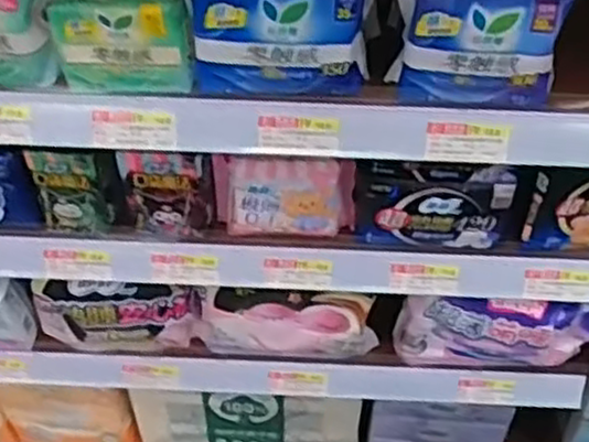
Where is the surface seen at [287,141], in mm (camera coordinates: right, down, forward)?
(-6, -63, 650)

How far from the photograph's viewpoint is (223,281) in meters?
0.786

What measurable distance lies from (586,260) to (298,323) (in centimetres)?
29.4

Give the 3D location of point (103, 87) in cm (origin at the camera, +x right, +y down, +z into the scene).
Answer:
(-14.9, -10.4, 64.4)

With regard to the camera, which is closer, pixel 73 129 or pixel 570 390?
pixel 73 129

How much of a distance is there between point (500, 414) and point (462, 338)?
0.228m

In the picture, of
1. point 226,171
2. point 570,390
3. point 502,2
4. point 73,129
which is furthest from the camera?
point 570,390

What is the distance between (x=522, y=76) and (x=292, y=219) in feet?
0.813

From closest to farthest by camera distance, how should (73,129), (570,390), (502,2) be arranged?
(502,2), (73,129), (570,390)

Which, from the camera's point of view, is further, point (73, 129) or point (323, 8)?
point (73, 129)

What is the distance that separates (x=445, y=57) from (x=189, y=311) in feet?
1.362

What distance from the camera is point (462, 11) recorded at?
57.2cm

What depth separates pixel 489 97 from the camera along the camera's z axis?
62.3 cm

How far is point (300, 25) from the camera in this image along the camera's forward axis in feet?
1.942

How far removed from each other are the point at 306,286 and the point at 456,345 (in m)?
0.188

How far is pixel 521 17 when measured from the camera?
56.9 centimetres

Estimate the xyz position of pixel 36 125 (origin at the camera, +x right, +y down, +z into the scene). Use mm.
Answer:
(-204, -76, 657)

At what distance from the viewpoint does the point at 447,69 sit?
24.07 inches

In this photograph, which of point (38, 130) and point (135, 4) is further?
point (38, 130)

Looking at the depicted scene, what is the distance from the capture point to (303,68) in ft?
2.025

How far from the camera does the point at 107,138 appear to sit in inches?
25.92

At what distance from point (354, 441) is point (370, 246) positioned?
39.5 centimetres

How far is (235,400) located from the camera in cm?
99.7
